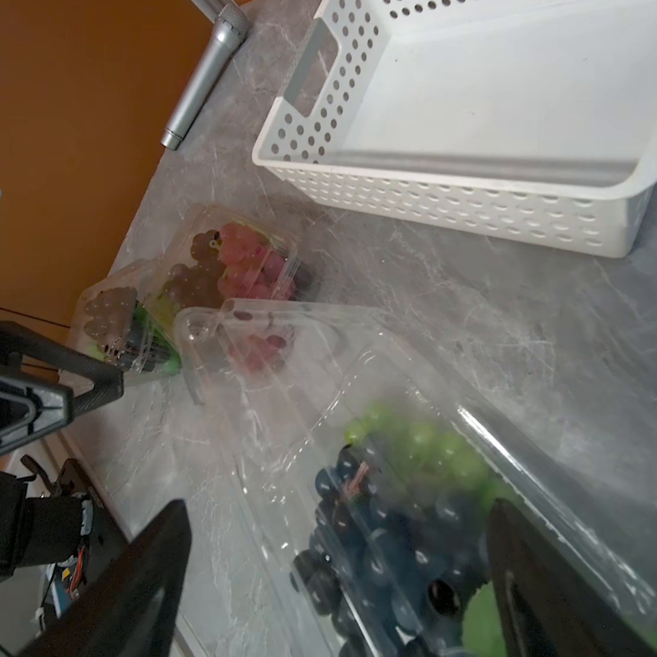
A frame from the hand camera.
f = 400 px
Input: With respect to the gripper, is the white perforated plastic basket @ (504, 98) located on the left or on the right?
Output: Right.
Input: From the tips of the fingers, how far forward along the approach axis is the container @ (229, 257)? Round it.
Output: 0.27 m.
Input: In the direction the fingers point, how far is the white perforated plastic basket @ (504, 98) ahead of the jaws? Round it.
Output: 0.29 m.
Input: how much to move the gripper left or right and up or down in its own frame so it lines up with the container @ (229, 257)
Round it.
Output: Left: 0.10 m, then down: 0.04 m.
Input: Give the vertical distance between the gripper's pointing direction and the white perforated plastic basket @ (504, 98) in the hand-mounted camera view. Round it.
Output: Up: 0.08 m.
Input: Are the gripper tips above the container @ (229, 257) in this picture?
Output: No.
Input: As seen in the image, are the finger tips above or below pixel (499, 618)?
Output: Above.
